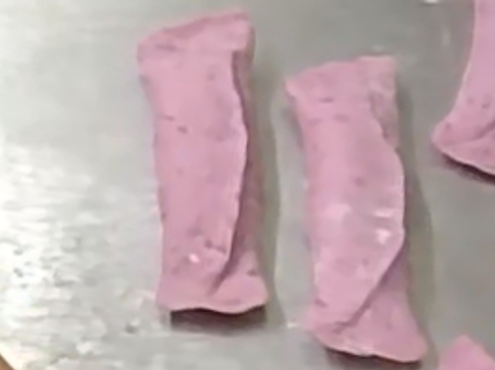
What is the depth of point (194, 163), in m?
0.503
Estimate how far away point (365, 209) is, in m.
0.502
